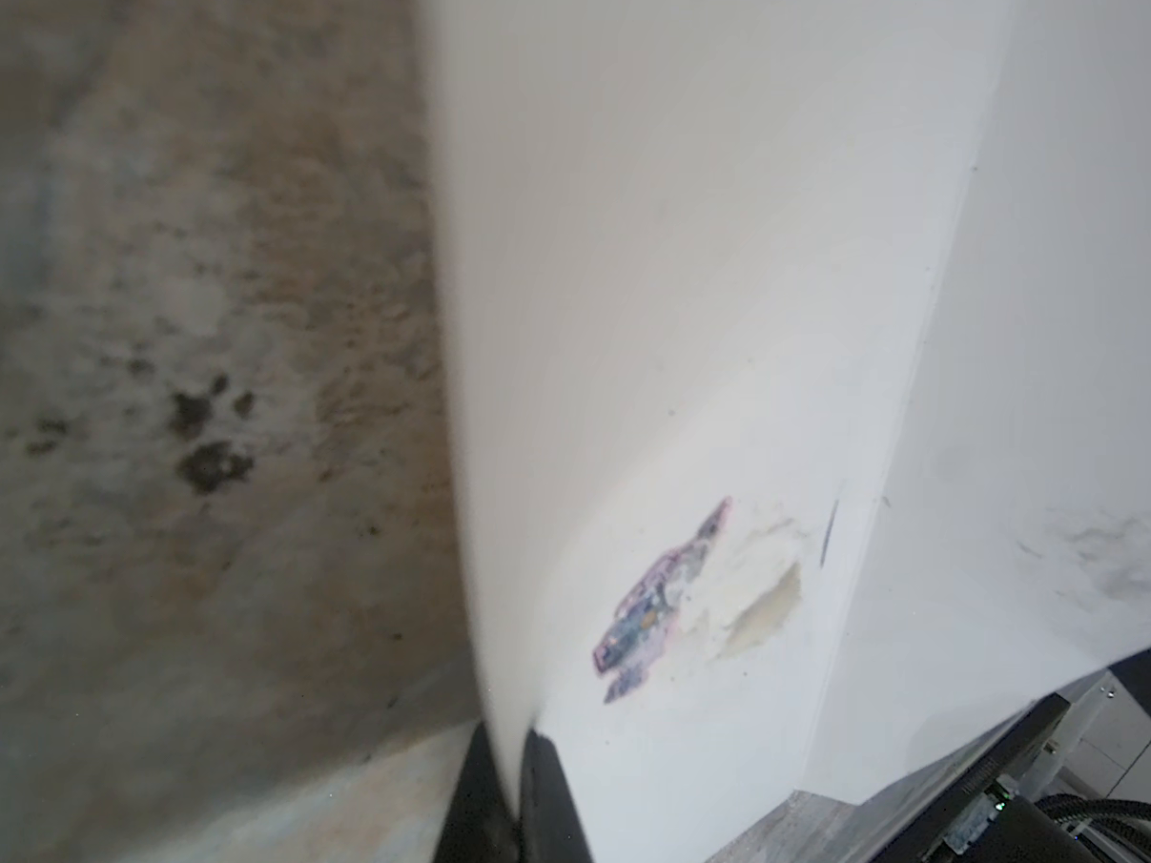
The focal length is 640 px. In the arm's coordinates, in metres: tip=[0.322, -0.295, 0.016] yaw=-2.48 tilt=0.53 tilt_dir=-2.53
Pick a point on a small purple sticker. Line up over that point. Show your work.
Small purple sticker: at (631, 647)
Where the gripper would land: (466, 716)
Error right in the image ≈ 0.032 m
Error up in the image ≈ -0.002 m
Image right, in the arm's axes = (cos(yaw), sin(yaw)) = (cos(-2.48), sin(-2.48)) = (-0.789, -0.614)
Image up, in the arm's axes = (-sin(yaw), cos(yaw)) = (0.614, -0.789)
Move = error right × image right + error up × image up = 0.032 × (-0.789, -0.614) + (-0.002) × (0.614, -0.789) = (-0.026, -0.018) m
New position = tip + move = (0.322, -0.295) + (-0.026, -0.018) = (0.296, -0.313) m
Length of the move = √((-0.026)² + (-0.018)²) = 0.032 m
Lined up to begin with (within 0.02 m)? 0.032 ≥ 0.02, so no
